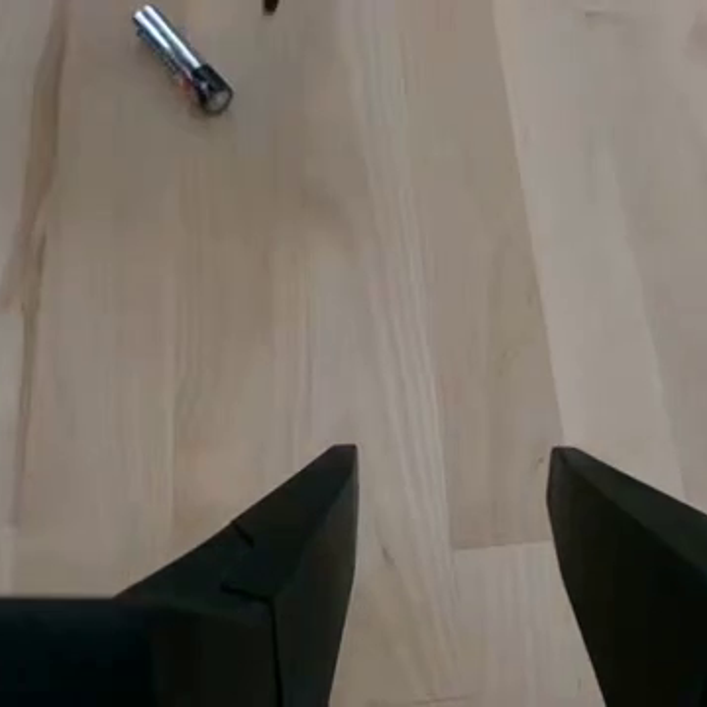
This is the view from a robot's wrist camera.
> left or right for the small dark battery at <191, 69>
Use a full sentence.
With the gripper as reference, the small dark battery at <191, 69> sits to the left.
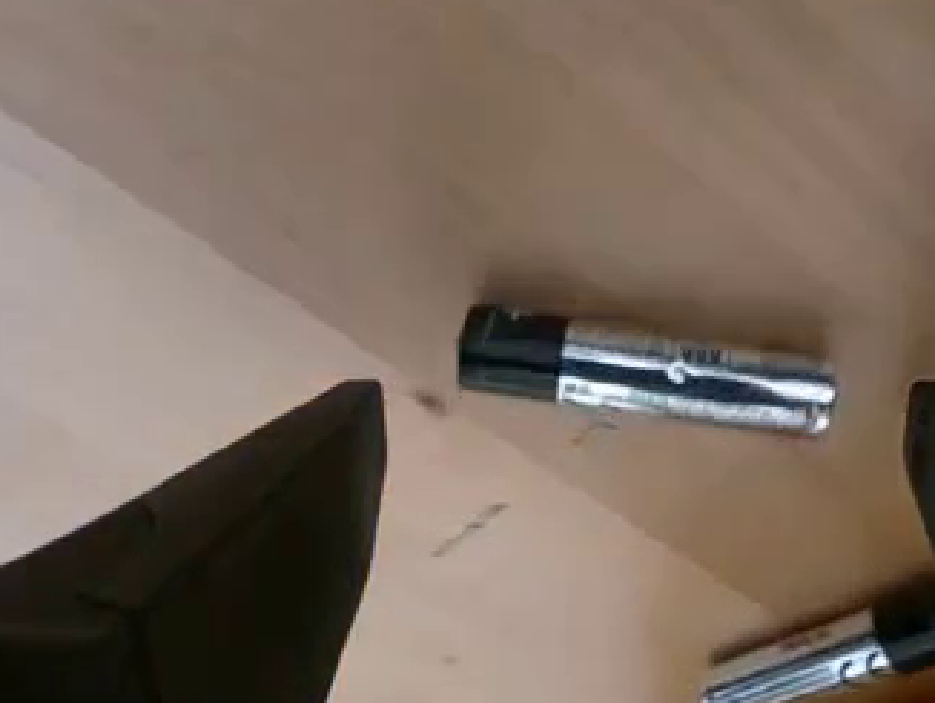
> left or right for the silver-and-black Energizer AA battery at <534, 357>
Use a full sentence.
With the gripper as reference, the silver-and-black Energizer AA battery at <534, 357> sits to the left.
